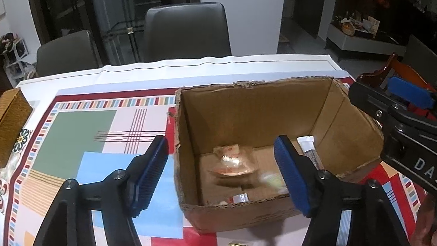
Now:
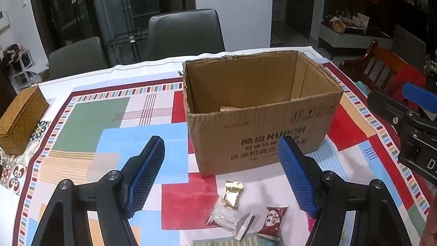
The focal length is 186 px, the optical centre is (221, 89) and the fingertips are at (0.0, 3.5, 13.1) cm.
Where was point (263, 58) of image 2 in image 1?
[288, 87]
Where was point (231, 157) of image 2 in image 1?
[236, 212]
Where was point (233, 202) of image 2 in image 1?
out of view
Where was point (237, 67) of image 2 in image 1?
[251, 97]
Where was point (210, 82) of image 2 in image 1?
[213, 114]
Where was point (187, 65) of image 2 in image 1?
[183, 94]
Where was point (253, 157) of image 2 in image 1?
[263, 212]
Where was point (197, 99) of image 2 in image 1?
[195, 133]
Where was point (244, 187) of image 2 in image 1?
out of view
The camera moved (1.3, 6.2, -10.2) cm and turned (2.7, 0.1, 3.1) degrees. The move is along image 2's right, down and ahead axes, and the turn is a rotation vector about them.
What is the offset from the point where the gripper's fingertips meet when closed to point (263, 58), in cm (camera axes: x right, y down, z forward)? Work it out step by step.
Match in image 1: (288, 87)
Lens distortion: small
With the camera's turn undone = (288, 87) rotated by (-2.7, -0.1, -3.1) degrees = (288, 92)
Shift in y = 92 - 58 = 34 px
Pixels from centre = 92 - 89 = 3 px
Depth = (focal length · move down - pixels from centre · move ahead) / shift = (186 · 6.2 - 3 · (-10.2)) / 34 = (1153.2 - (-30.6)) / 34 = 1183.8 / 34 = 34.8 cm
Right of the camera ≈ 8.1 cm
Down from the camera ≈ -5.9 cm
Offset = (right, down, depth) - fingertips = (8.1, -5.9, 34.8) - (0.0, 3.5, 13.1) = (8.1, -9.4, 21.7) cm
Between the fingers? no
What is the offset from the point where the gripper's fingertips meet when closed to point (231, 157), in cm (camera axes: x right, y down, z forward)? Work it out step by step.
Match in image 1: (236, 212)
Lens distortion: too large to triangulate
Estimated depth ≈ 27.1 cm
Right of the camera ≈ 1.6 cm
Down from the camera ≈ 10.4 cm
Offset = (right, down, depth) - fingertips = (1.6, 10.4, 27.1) - (0.0, 3.5, 13.1) = (1.6, 6.9, 14.0) cm
Between the fingers? no
